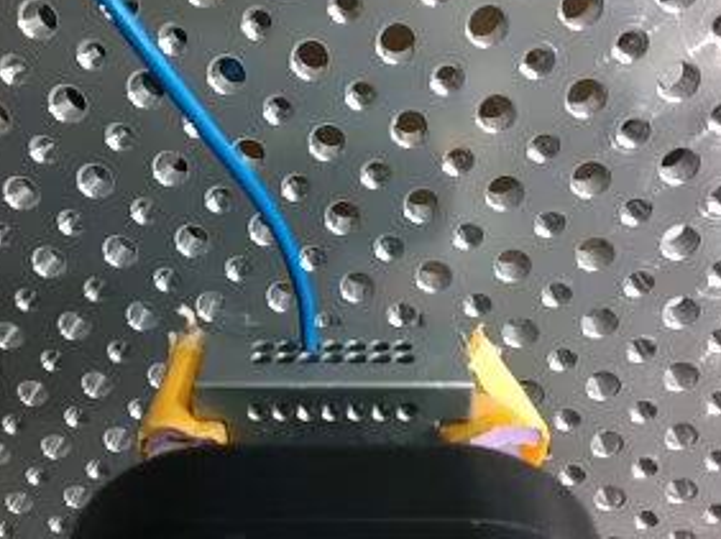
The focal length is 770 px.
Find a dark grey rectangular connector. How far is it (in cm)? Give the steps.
Location: (366, 392)
Opposite edges: (195, 389), (471, 385)
Size in pixels = √((471 − 195)² + (389 − 385)²) = 276 px
True size ≈ 4.3 cm
Distance from the camera = focal length × true size ÷ size in pixels = 770 × 4.3 ÷ 276 = 12.0 cm
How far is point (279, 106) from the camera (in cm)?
18.9
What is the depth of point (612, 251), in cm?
19.5
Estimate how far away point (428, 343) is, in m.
0.13
